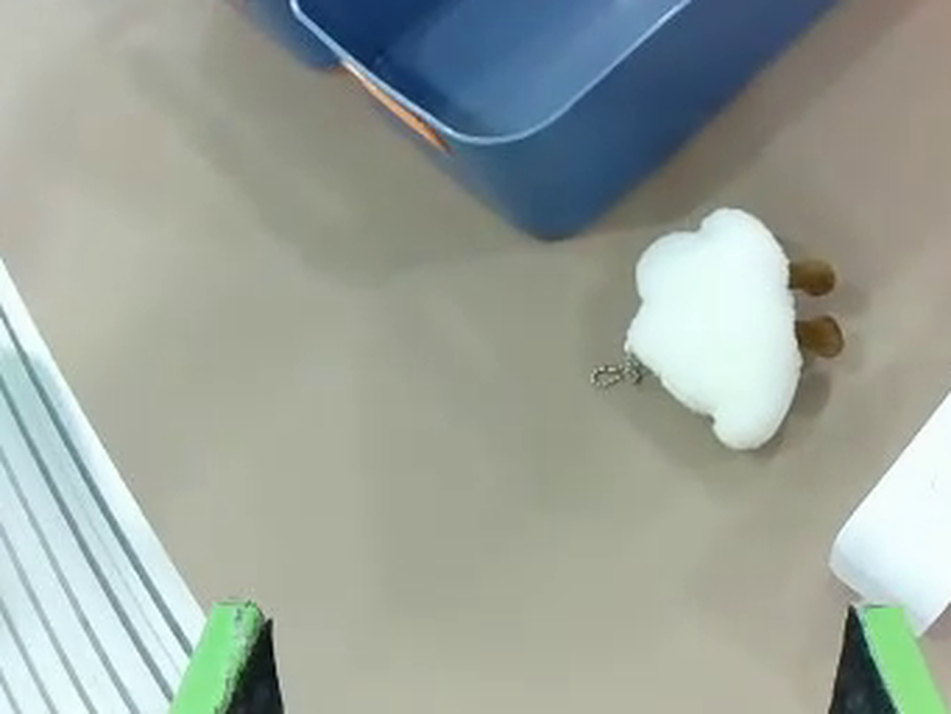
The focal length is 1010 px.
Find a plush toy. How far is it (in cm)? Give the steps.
Position in the image: (720, 333)
Opposite edges: (648, 252), (799, 372)
Apparent size = √((799 − 648)² + (372 − 252)²) = 193 px
Physical size ≈ 8.7 cm
Depth = focal length × physical size / apparent size = 1010 × 8.7 / 193 = 45.5 cm
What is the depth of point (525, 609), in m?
0.434
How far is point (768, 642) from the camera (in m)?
0.401
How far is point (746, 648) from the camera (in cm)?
40.2
